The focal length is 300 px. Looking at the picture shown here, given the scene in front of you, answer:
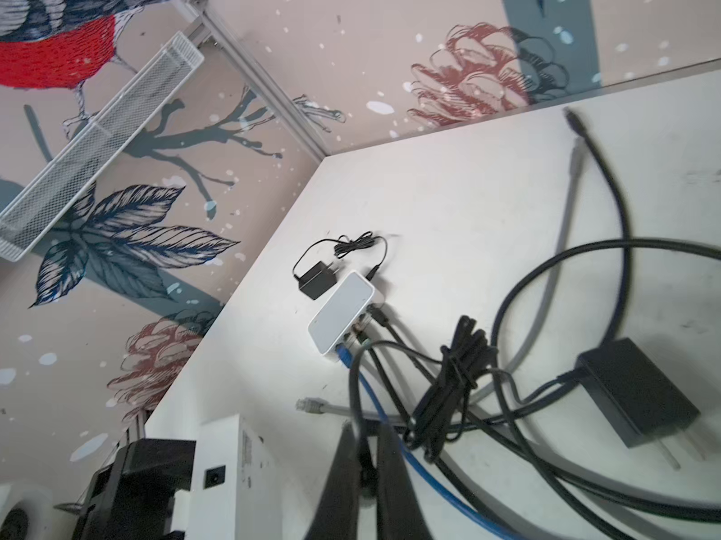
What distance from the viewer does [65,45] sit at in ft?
1.798

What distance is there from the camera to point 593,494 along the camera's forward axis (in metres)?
0.184

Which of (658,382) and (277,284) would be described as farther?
(277,284)

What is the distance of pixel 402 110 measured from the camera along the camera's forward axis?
1.926 feet

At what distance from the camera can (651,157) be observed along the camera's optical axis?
264 millimetres

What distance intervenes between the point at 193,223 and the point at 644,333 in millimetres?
781

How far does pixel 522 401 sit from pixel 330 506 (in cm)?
21.9

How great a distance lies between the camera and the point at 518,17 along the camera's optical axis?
1.196 ft

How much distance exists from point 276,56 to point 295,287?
0.487 m

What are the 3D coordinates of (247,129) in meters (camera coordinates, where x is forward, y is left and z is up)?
(0.745, 0.275, 0.322)

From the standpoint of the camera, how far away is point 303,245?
24.19 inches

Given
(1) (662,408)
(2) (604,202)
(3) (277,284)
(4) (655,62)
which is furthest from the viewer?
(3) (277,284)

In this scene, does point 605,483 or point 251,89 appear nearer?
point 605,483

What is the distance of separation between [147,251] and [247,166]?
0.942 feet

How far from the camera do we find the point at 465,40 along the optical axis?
42.0cm

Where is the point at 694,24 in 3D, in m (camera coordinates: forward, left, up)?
(0.284, -0.326, 0.225)

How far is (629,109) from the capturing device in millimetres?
303
